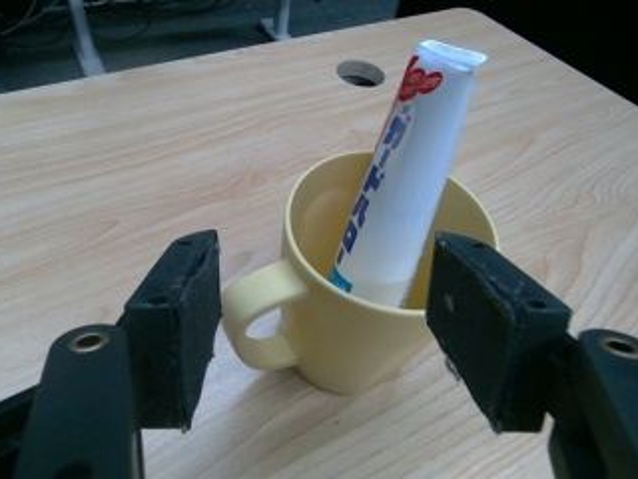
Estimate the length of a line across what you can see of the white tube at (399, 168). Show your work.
True size: about 3.2 cm
Endpoints: (370, 159), (442, 183)
Apparent size = sqrt((442 - 370)^2 + (183 - 159)^2) = 76 px
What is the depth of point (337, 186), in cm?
20.9
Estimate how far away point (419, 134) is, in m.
0.15
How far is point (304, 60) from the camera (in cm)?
44.0
